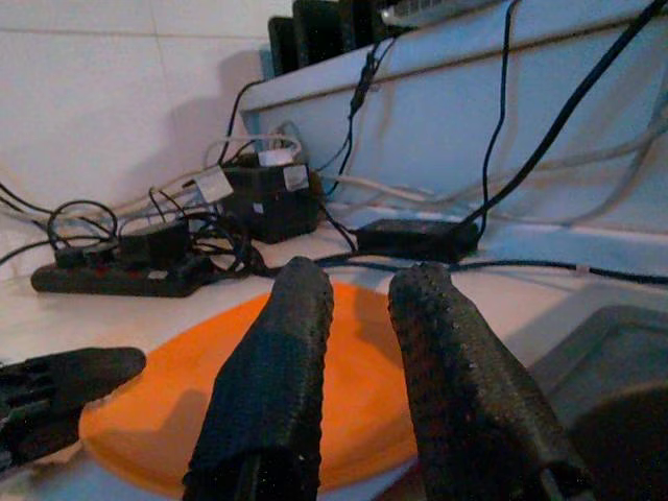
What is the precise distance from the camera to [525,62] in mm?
354

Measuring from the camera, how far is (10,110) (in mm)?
558

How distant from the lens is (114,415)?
222mm

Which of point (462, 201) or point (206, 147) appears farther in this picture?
point (206, 147)

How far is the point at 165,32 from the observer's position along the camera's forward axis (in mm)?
658

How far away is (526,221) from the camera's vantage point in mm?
398

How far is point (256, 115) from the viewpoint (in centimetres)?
73.7

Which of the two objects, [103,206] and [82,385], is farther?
[103,206]

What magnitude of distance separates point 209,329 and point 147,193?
439mm

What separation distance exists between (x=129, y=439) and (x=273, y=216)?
1.301 ft

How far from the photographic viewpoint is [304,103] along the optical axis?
63.0 centimetres

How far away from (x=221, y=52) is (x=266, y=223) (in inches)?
13.65

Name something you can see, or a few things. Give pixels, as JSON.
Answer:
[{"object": "plate", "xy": [189, 408]}]

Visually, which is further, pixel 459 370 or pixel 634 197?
pixel 634 197

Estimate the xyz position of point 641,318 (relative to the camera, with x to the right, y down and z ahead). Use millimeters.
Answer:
(207, 49, 276)

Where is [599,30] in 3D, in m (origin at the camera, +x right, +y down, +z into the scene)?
(0.198, -0.161, 0.306)

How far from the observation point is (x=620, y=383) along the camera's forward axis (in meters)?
0.225

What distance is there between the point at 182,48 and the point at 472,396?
75.7 cm
